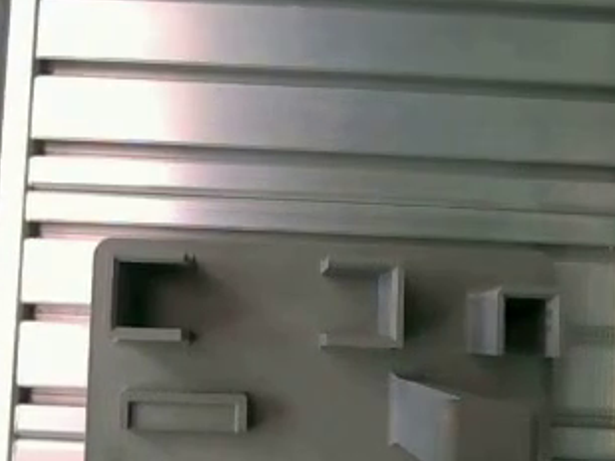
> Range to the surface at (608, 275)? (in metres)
Around 0.39 m.
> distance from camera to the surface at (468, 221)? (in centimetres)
Around 39 cm.
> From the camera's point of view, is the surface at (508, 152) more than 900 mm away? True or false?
False.
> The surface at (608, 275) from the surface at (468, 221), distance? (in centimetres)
Around 7 cm.
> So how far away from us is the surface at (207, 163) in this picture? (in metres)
Around 0.38 m.
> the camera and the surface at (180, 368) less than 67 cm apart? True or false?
True.
